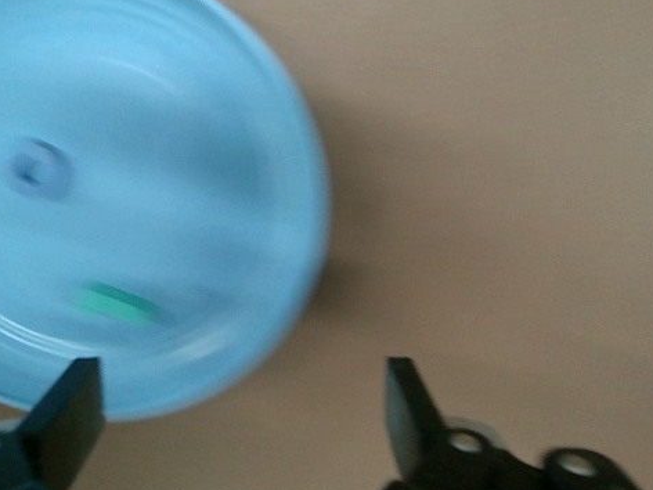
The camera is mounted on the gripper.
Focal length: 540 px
the blue plate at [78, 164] height off gripper centerline, wrist view ... up by 59 millimetres
the blue plate offset from gripper (L/R) ... left by 76 millimetres
the blue plate along-axis distance ahead of gripper ... 71 millimetres
